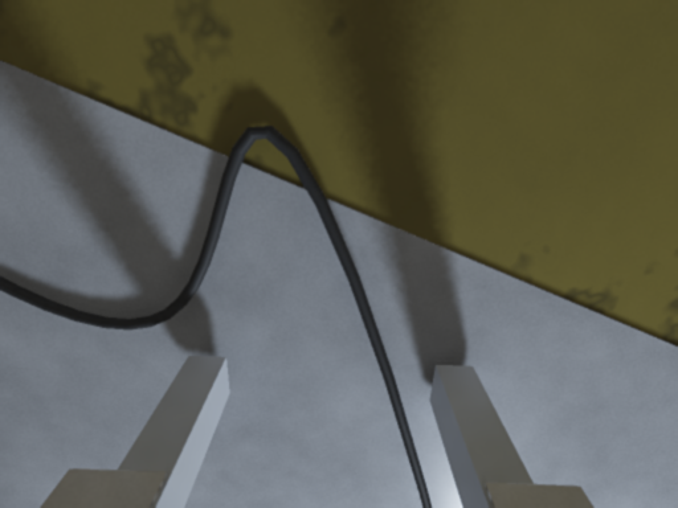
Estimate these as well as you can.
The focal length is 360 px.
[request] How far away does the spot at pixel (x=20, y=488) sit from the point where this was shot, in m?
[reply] 0.172 m.
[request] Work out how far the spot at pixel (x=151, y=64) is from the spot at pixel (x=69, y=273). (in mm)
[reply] 80 mm.
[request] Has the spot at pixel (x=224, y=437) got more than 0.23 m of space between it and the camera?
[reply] No.
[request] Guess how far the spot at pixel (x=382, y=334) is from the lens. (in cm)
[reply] 13.2 cm.
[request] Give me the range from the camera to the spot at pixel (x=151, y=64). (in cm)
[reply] 10.5 cm.
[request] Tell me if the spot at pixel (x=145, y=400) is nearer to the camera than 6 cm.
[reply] No.
